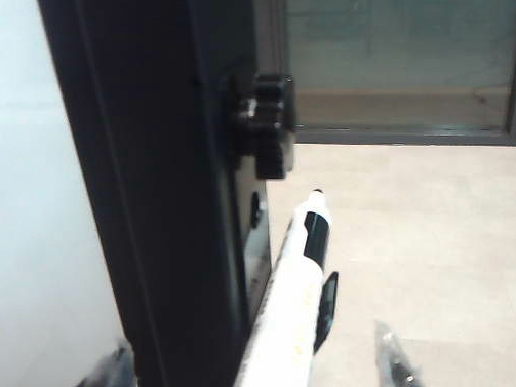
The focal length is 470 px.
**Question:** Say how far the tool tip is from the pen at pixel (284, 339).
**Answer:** It's 0.3 in.

